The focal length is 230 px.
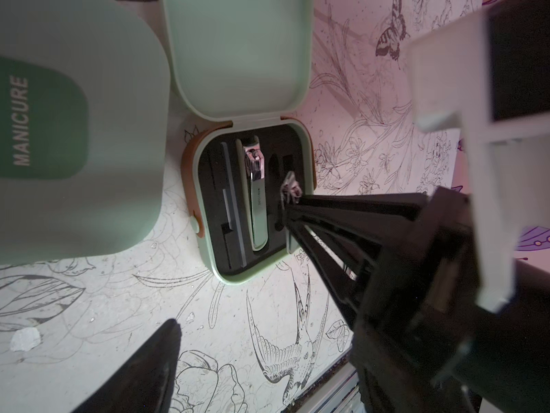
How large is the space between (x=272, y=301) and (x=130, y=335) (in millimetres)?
122

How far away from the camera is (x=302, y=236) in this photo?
0.517 feet

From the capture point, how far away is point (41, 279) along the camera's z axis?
11.6 centimetres

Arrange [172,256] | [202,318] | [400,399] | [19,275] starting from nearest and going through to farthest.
[400,399] < [19,275] < [172,256] < [202,318]

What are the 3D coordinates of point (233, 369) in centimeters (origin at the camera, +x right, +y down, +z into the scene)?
(-3.8, 13.9, 21.2)

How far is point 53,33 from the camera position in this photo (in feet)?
0.28

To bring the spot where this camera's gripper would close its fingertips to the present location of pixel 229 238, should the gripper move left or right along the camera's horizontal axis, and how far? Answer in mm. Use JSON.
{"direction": "left", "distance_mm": 31}

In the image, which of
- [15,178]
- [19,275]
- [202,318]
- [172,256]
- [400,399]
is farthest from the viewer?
[202,318]

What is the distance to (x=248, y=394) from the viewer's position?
0.23 meters

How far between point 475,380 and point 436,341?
3.8 centimetres

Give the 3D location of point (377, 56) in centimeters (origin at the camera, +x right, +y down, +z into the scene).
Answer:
(11.7, -16.1, 26.7)

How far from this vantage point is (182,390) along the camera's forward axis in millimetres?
181

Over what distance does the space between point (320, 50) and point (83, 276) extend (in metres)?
0.24

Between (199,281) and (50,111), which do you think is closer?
(50,111)

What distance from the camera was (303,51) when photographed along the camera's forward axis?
0.19 metres

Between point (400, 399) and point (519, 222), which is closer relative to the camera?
point (400, 399)

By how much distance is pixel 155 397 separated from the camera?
0.08m

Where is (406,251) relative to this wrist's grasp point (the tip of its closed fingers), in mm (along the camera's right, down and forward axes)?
(56, -32, 0)

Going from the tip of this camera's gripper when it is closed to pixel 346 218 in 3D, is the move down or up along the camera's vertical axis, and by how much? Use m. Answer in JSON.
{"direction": "up", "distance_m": 0.043}

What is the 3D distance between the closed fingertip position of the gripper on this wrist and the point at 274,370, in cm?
19.1

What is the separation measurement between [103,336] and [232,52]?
18.5 cm

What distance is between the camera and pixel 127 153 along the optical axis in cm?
10.8

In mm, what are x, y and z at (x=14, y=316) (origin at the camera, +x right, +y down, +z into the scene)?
(-130, 51, 112)

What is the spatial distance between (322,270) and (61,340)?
154 millimetres

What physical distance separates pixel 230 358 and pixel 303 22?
0.895 ft

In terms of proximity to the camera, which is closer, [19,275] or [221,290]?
[19,275]

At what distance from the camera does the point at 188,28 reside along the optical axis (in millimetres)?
129
